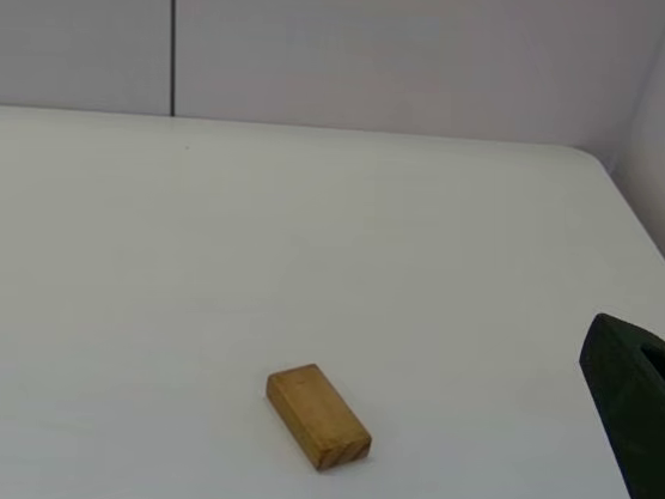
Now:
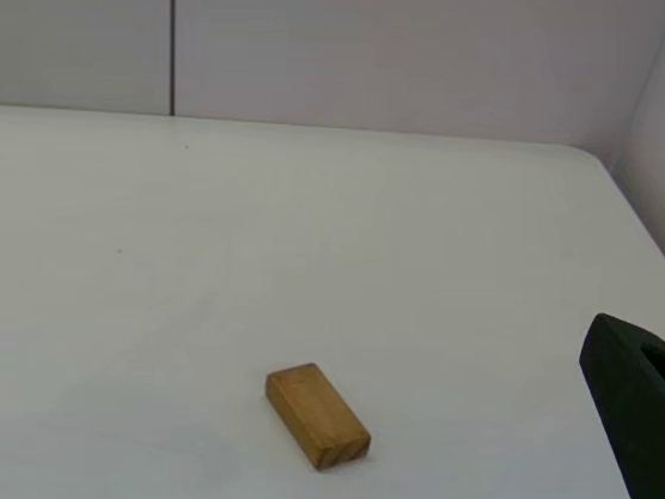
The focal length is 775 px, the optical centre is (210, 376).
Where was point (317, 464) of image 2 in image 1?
[318, 466]
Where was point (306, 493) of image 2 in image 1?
[307, 494]
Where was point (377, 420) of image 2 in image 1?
[377, 421]
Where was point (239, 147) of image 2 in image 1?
[239, 148]
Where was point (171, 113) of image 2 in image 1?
[172, 113]
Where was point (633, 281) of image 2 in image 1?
[632, 282]
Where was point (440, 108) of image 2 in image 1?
[440, 109]
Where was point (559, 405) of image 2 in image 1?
[559, 406]
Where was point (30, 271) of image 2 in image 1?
[30, 271]
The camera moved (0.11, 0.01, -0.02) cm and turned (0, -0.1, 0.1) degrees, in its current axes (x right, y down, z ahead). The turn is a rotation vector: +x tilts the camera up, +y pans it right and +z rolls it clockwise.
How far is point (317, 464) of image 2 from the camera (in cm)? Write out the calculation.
Same point in image 1: (318, 466)
Lens distortion: small
Without the rotation = (318, 466) rotated by (0, 0.1, -0.1) degrees = (320, 466)
Parallax in x = 320 − 317 = 3 px, too small to triangulate
Depth ≈ 36.1 cm
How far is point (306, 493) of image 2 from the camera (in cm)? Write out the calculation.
Same point in image 1: (307, 494)
Lens distortion: small
Without the rotation = (307, 494) rotated by (0, 0.1, -0.1) degrees = (309, 494)
Parallax in x = 309 − 306 = 3 px, too small to triangulate
Depth ≈ 35.0 cm
